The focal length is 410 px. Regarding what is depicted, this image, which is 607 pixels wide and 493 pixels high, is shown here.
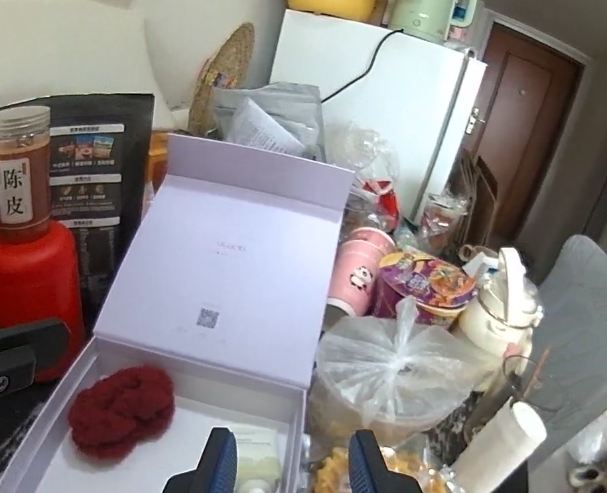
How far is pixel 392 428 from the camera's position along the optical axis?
32.0 cm

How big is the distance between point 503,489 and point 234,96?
26.24 inches

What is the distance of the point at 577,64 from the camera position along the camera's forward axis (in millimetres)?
2826

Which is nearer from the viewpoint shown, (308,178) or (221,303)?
(221,303)

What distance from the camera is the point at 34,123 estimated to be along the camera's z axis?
0.279 m

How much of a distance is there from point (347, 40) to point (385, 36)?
3.57 inches

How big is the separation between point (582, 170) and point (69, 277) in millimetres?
3398

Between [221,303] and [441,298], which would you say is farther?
[441,298]

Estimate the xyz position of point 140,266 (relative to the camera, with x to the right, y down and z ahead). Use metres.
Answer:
(-0.171, 0.016, 0.410)

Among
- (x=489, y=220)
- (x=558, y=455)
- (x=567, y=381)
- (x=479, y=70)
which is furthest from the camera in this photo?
(x=558, y=455)

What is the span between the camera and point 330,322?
504 millimetres

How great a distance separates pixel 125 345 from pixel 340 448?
227 mm

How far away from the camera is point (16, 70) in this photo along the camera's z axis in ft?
1.313

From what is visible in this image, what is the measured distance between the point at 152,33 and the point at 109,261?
0.465 m

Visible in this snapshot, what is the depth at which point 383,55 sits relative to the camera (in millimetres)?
901

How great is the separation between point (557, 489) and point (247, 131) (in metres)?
1.668

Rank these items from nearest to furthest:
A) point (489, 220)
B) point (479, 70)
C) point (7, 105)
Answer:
point (7, 105) → point (479, 70) → point (489, 220)

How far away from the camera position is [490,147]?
3.465 metres

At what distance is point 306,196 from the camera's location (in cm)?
48.7

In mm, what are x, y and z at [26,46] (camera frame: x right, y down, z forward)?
(-350, -286, 401)

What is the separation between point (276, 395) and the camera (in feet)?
1.212

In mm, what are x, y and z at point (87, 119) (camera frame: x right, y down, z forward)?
(-222, -145, 376)
